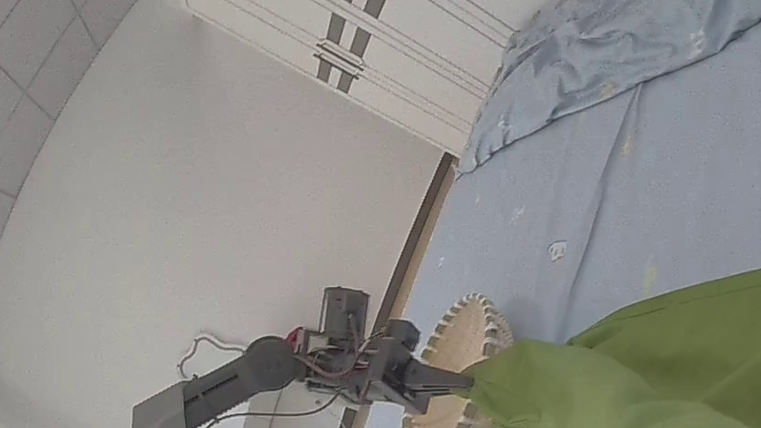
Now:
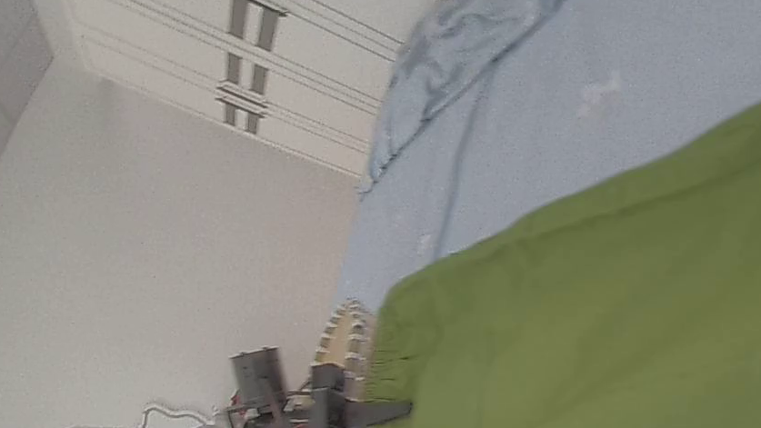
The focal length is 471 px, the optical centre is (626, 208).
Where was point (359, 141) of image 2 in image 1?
[454, 117]
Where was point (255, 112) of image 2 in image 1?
[351, 72]
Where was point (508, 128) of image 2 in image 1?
[671, 161]
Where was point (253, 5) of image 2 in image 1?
out of view
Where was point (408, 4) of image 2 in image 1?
out of view
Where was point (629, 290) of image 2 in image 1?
out of view
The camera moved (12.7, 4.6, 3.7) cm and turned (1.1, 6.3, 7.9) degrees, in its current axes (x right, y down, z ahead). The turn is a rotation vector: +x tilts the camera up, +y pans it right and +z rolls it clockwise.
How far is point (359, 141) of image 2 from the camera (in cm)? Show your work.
In image 1: (454, 117)
Lens distortion: too large to triangulate
Estimated depth ≈ 207.5 cm
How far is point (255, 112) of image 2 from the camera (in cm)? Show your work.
In image 1: (351, 72)
Lens distortion: too large to triangulate
Estimated depth ≈ 186.5 cm
